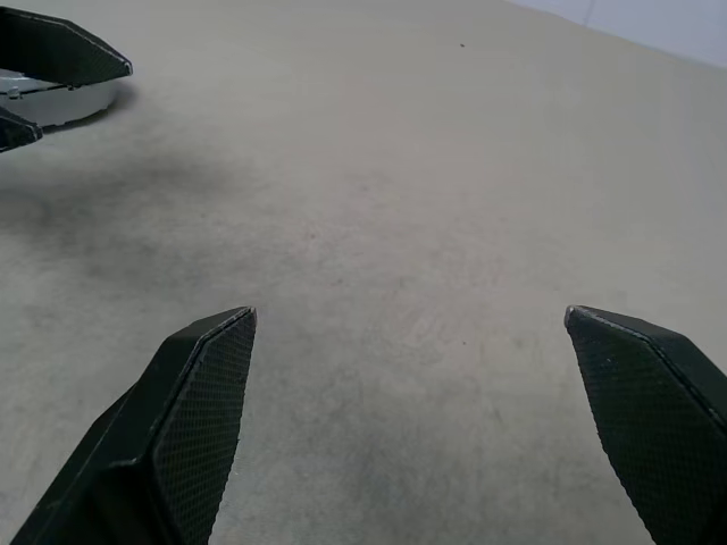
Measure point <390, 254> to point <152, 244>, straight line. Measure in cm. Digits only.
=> 13.1
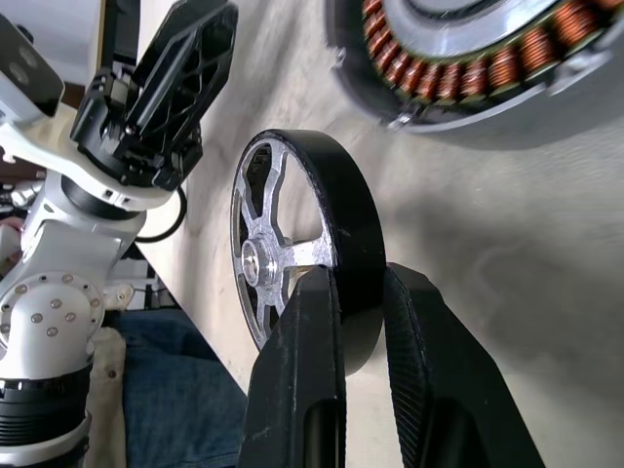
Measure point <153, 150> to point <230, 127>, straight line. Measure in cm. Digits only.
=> 6.6
